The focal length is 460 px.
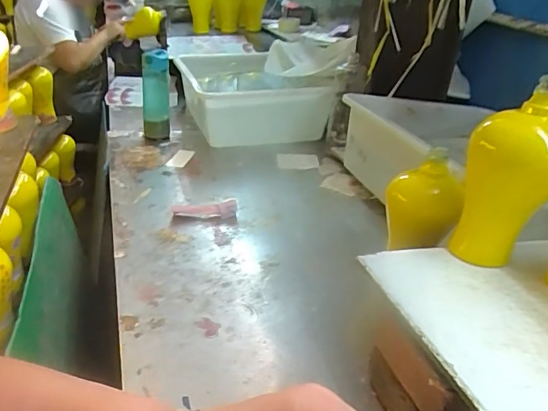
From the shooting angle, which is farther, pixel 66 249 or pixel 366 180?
pixel 366 180

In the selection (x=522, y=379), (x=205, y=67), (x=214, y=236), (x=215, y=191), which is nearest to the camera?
(x=522, y=379)

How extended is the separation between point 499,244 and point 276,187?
52.4cm

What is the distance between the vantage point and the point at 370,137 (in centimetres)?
97.9

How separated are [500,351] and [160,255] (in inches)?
19.71

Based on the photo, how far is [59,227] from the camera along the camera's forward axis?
0.839 meters

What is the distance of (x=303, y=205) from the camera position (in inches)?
38.39

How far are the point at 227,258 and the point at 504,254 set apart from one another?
1.291 ft

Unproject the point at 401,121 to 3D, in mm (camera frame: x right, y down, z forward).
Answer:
(279, -183, 1101)

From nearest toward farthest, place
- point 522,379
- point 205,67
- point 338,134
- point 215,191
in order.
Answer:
point 522,379
point 215,191
point 338,134
point 205,67

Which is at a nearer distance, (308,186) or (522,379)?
(522,379)

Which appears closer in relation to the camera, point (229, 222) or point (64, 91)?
point (229, 222)

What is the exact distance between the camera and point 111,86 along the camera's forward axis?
1.535m

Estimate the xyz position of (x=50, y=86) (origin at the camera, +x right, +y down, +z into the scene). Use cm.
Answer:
(-67.1, -35.5, 134.1)

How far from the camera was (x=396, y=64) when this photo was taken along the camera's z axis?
102.3 cm

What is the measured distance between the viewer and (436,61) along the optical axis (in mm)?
1130

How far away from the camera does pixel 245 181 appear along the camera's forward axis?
3.385ft

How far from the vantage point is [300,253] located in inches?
32.00

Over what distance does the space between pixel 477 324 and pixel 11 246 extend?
0.616m

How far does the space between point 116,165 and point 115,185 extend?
0.094 metres

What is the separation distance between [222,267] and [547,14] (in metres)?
0.957

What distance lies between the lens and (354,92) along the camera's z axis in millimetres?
1089

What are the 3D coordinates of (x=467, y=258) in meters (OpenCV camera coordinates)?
(0.236, 0.068, 0.598)
